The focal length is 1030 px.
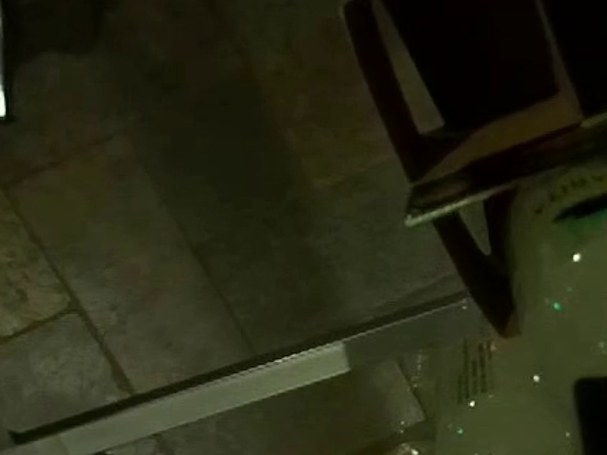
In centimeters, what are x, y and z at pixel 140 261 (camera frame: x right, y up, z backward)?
(-18.5, -4.2, -128.1)

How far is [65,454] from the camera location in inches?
19.39

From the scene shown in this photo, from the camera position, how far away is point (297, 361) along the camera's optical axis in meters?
0.466

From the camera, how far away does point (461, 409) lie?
1.138 ft

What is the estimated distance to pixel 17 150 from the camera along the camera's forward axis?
4.138 ft

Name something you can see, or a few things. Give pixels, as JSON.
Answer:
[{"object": "box", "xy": [518, 134]}]

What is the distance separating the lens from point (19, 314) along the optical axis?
1.320 metres

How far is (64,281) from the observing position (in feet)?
4.262

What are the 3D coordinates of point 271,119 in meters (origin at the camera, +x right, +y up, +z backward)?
(-0.032, 0.121, -1.217)

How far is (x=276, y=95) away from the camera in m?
1.210

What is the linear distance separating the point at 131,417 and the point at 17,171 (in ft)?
2.732

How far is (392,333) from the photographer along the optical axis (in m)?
0.460

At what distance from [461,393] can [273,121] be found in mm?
884

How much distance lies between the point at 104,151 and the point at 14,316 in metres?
0.236
